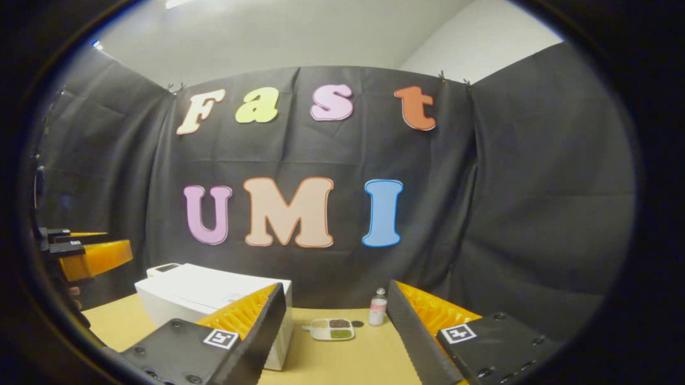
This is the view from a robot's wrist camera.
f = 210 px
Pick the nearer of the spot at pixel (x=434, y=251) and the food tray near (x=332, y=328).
food tray near (x=332, y=328)
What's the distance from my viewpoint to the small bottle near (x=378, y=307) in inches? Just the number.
26.9
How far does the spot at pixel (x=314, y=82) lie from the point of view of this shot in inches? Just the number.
38.7
